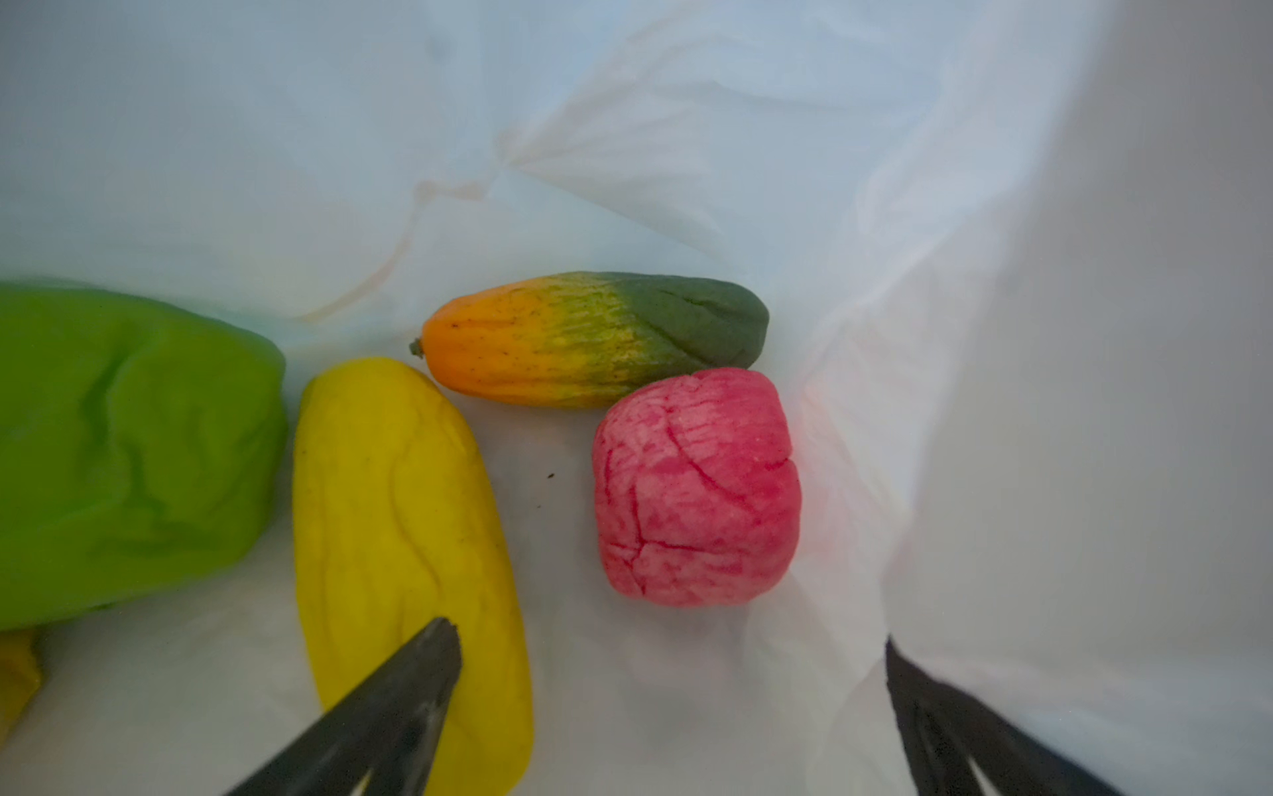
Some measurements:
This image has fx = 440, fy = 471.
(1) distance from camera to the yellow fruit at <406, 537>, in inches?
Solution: About 4.3 in.
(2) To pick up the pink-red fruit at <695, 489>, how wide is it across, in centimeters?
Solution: About 6.0 cm.
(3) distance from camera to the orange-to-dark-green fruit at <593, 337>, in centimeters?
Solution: About 14.1 cm.
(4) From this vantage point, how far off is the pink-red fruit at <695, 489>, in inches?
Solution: About 4.8 in.
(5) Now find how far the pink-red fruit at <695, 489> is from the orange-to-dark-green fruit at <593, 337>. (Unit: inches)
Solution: About 2.2 in.
